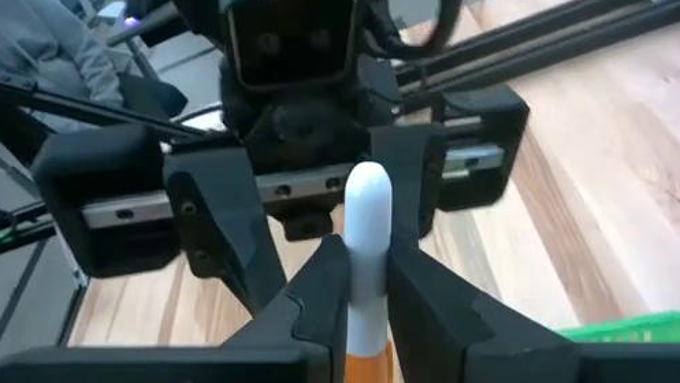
[request] So how far away from us is the spot at (30, 126) in this picture?
[reply] approx. 49.1 cm
[request] Tell me the distance between the spot at (55, 15) and the orange-capped marker at pixel (363, 255).
[reply] approx. 133.4 cm
[request] Tell me the distance from the camera to the orange-capped marker at pixel (363, 255).
[reply] approx. 9.8 cm
[request] distance between the spot at (471, 313) and the spot at (77, 178)?
[reply] approx. 14.2 cm
